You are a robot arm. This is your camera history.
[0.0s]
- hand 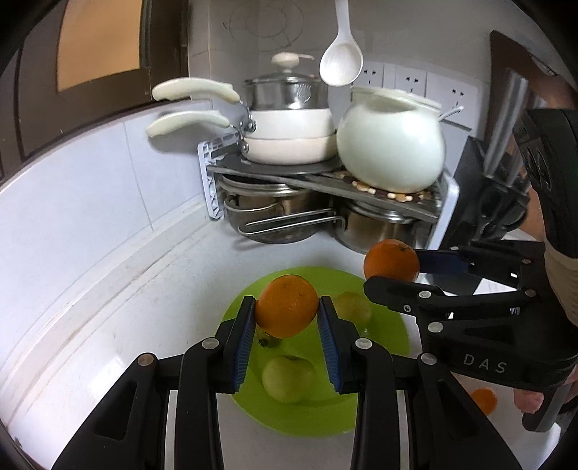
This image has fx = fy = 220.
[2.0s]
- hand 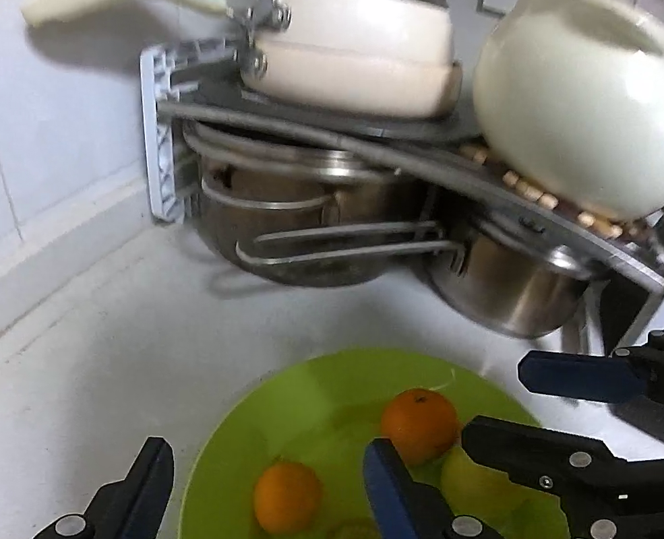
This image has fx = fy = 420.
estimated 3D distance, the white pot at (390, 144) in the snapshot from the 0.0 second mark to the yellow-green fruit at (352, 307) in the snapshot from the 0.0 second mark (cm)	18.5
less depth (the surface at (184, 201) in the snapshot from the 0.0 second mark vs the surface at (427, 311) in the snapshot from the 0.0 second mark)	surface at (427, 311) in the snapshot from the 0.0 second mark
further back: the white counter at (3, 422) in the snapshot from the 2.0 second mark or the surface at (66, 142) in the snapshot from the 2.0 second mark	surface at (66, 142) in the snapshot from the 2.0 second mark
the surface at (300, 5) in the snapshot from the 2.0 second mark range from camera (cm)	23.2
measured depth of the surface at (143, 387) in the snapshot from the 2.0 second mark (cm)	22.5
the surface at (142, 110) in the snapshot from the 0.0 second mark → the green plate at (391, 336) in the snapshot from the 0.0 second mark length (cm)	51.3
